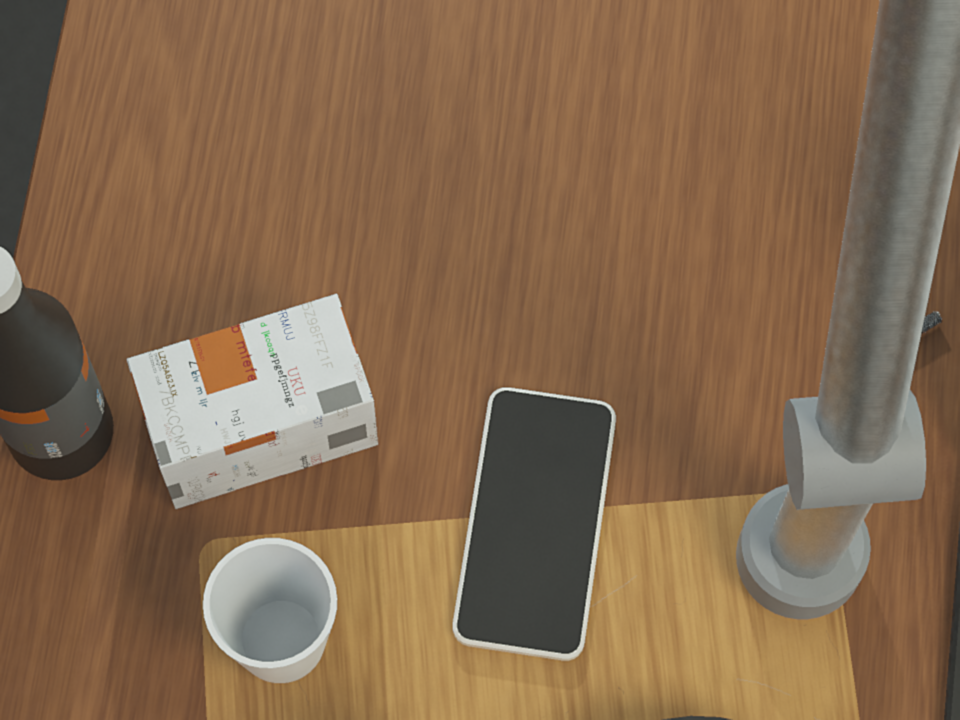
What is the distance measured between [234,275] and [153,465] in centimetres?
12.1

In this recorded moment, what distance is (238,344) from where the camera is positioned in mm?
1280

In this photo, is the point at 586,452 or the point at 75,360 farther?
the point at 586,452

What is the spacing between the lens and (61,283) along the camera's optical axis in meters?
1.373

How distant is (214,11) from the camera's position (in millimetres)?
1434

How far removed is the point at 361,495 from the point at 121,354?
0.160m

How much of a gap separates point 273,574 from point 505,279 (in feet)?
0.746

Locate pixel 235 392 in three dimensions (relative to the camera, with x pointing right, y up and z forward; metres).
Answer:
(-0.129, -0.017, 1.270)

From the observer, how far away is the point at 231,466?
1291 millimetres

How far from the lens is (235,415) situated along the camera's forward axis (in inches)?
49.84

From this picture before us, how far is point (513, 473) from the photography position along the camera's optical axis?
1.327 m

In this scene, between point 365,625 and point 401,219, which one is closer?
point 365,625

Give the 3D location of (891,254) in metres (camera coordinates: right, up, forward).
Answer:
(0.170, 0.044, 0.992)

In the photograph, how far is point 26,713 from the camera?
50.66 inches

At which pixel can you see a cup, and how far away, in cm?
(271, 608), 130.4 cm

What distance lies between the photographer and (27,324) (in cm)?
116.7

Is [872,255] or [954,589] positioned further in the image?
[954,589]

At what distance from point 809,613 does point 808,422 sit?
209mm
